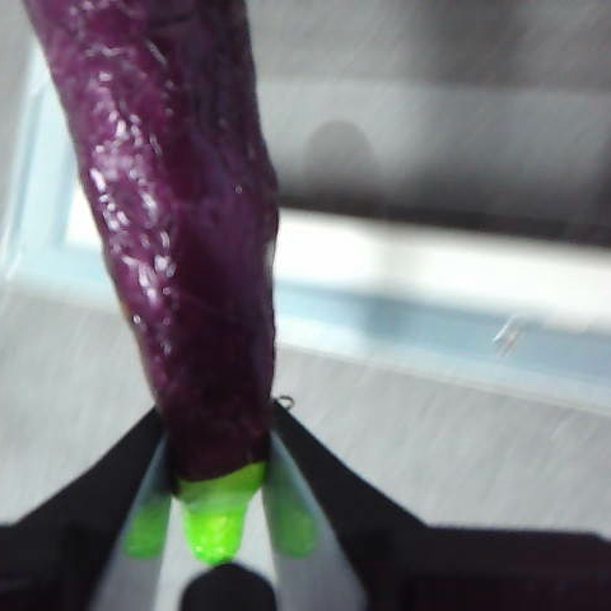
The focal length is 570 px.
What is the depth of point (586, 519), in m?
0.209
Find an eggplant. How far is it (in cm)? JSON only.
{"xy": [153, 75], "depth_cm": 7.8}
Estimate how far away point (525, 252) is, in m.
0.181
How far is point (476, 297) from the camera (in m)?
0.213
